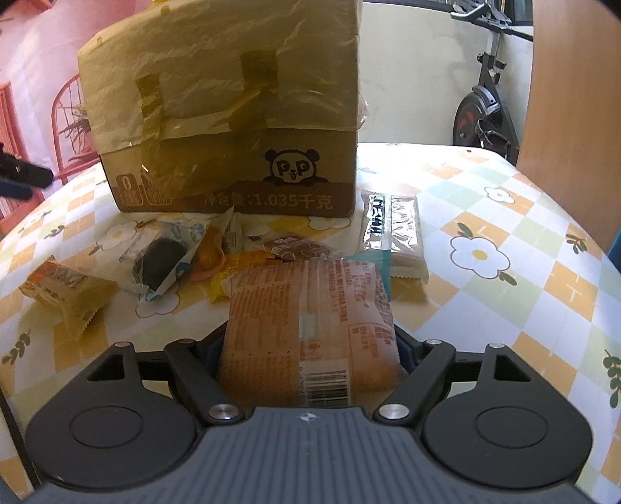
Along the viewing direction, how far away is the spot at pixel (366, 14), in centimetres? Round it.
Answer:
around 109 centimetres
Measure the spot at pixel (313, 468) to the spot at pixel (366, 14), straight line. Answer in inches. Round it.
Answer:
around 67 inches
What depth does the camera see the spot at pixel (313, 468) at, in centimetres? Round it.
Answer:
around 4 centimetres
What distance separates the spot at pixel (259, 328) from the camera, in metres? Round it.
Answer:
around 0.11 metres
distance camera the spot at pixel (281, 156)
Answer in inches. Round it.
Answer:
around 9 inches
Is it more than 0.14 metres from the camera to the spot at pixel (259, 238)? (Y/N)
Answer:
Y
